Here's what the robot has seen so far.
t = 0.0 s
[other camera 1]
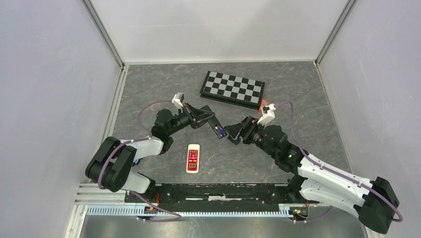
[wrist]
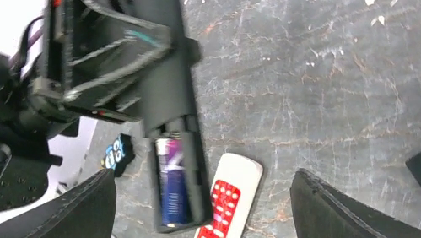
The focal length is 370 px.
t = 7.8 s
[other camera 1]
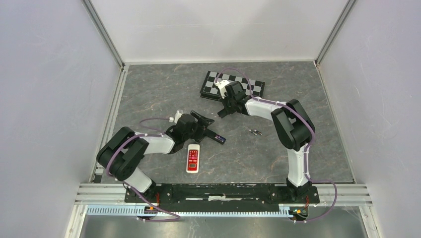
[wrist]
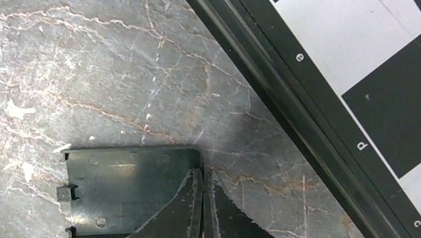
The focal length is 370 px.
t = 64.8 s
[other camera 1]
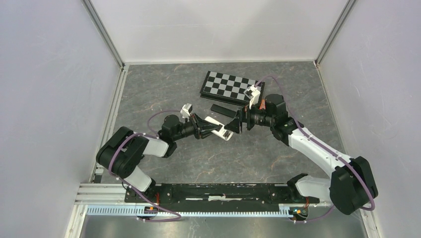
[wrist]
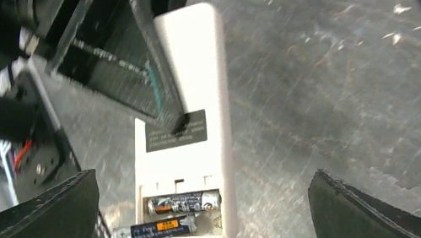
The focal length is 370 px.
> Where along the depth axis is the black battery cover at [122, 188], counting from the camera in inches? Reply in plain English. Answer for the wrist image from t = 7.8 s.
Along the camera's viewing axis, the black battery cover at [122, 188] is 6.0in out.
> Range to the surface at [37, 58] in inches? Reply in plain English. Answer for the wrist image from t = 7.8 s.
The z-distance from the camera to the surface at [37, 58] is 5.7in.
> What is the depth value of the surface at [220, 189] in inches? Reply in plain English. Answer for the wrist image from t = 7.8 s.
The distance between the lens and the surface at [220, 189] is 4.6in.
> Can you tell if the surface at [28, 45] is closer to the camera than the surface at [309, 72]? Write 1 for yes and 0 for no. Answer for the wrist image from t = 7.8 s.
0
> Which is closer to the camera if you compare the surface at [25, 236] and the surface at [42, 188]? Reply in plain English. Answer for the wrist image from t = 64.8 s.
Between the surface at [25, 236] and the surface at [42, 188], the one more in the foreground is the surface at [25, 236].
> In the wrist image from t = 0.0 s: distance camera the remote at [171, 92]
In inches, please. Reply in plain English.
The z-distance from the camera to the remote at [171, 92] is 7.8in.
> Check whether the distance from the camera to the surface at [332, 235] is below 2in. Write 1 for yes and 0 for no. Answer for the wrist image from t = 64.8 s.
0
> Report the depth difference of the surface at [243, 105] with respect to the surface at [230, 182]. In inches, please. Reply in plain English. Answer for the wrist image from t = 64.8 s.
Relative to the camera, the surface at [243, 105] is deeper than the surface at [230, 182] by 6.7in.
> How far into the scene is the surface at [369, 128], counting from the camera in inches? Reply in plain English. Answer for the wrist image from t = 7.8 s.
The surface at [369, 128] lies at roughly 4.7in from the camera.
